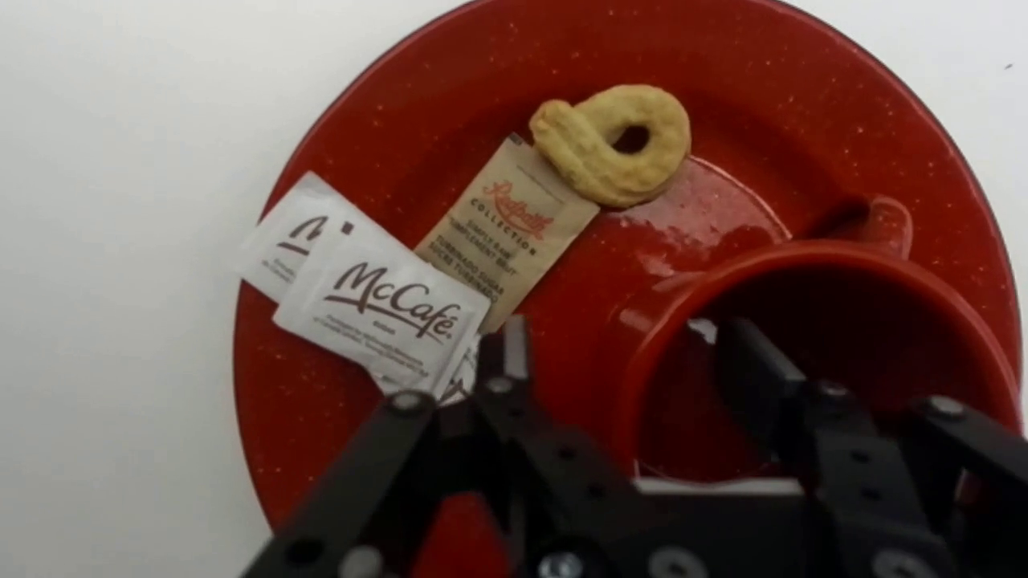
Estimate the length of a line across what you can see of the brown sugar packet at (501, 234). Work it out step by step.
Physical span ≈ 5.3 cm
Endpoints: (462, 281), (555, 171)
Span in the image = √((555 − 462)² + (281 − 171)²) = 144 px
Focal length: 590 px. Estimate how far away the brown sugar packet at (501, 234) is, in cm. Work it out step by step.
Distance from the camera = focal length × physical span ÷ span in the image = 590 × 5.3 ÷ 144 = 21.7 cm
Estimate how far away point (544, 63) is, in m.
0.208
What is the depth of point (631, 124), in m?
0.204
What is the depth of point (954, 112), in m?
0.216
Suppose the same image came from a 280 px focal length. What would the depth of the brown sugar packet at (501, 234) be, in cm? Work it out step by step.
Distance from the camera = focal length × physical span ÷ span in the image = 280 × 5.3 ÷ 144 = 10.3 cm
